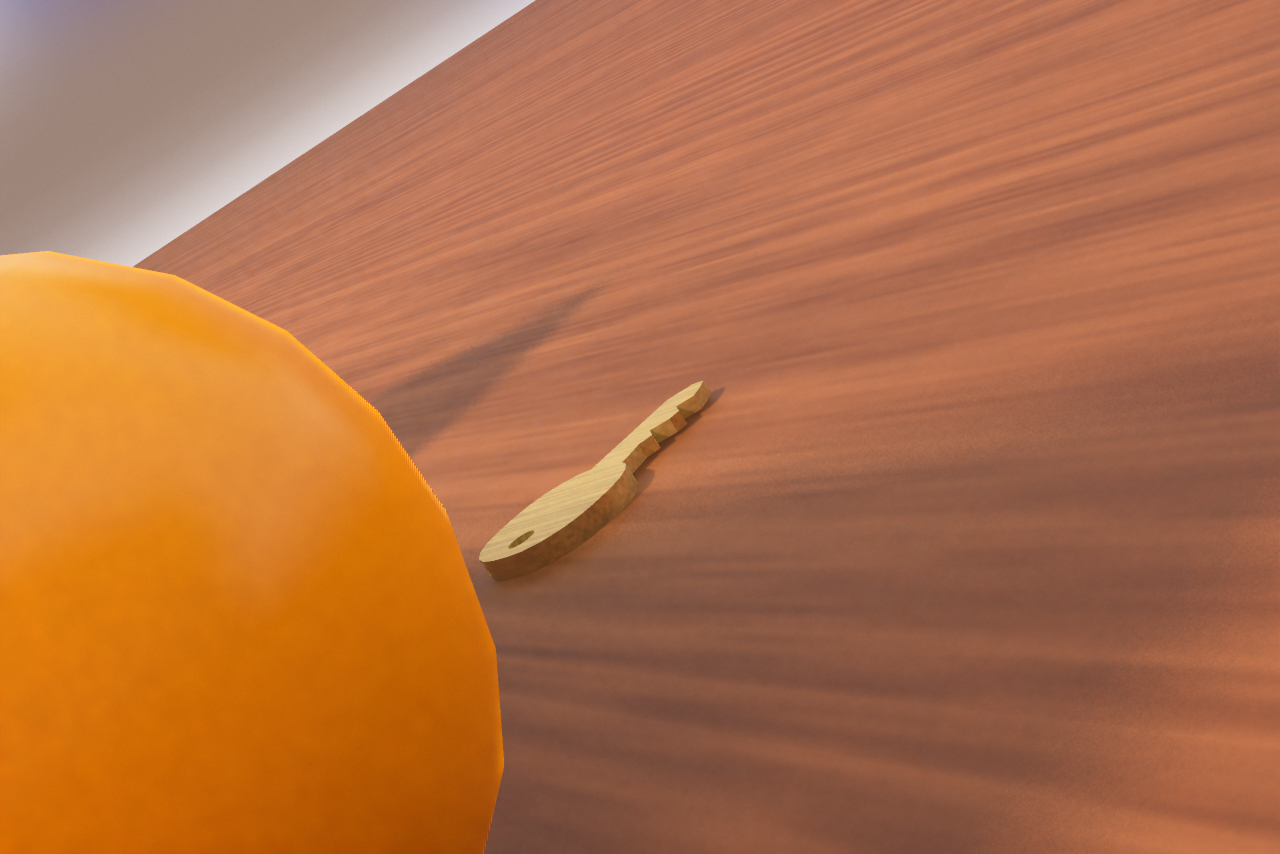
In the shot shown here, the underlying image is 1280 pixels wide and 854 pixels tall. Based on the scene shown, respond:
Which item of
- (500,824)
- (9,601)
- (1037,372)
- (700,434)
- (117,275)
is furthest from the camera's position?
(700,434)

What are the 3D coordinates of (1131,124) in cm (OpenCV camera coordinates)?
(6.9, -4.2, 28.9)

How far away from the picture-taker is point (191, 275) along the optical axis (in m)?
1.969

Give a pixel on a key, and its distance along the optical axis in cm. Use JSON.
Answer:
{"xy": [585, 496], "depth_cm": 26.7}

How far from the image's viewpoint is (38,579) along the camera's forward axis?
124 mm

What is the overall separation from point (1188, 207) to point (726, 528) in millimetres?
65

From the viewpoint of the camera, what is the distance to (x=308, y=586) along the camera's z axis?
13.4 centimetres

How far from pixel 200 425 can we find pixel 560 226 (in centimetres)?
44.6

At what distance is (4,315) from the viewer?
13.7cm

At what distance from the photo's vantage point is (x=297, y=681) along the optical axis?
0.429 ft

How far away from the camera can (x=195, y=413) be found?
13.5cm

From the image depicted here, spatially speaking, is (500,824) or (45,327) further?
(500,824)

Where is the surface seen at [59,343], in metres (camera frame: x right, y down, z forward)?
(-0.038, -0.005, 0.135)

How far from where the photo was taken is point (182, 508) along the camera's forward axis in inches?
5.13

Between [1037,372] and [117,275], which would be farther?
[1037,372]

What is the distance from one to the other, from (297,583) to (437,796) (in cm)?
1.9

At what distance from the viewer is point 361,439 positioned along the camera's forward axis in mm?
148

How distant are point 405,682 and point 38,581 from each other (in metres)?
0.026
